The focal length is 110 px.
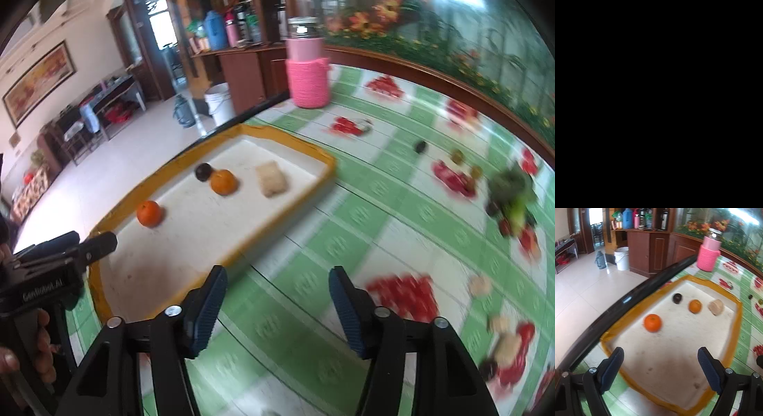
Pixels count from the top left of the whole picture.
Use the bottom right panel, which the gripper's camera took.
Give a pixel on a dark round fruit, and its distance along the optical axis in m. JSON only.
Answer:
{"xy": [677, 298], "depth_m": 0.250}

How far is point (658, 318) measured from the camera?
0.20 metres

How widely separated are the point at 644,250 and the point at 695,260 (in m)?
1.06

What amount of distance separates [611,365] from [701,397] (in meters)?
0.15

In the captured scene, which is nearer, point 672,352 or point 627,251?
point 672,352

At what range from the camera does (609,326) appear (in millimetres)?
205

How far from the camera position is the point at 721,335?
209mm

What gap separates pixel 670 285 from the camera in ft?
0.85

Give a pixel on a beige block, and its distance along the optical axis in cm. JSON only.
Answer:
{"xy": [715, 307], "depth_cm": 22.9}

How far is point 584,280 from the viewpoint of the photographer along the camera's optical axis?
1535 millimetres

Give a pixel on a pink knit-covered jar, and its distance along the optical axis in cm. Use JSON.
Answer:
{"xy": [709, 254], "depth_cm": 32.8}

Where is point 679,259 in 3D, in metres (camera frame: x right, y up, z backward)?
(0.267, 0.683, -1.265)

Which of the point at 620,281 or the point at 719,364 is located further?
the point at 620,281

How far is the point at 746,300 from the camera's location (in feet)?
1.01

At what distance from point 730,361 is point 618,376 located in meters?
0.19

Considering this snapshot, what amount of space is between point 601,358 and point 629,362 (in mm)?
55

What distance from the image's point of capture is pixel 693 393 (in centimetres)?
13.4

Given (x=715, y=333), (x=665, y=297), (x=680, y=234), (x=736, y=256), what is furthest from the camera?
(x=680, y=234)

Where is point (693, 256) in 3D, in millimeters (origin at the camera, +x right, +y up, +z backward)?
(175, 284, -479)

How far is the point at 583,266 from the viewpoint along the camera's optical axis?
1921 millimetres
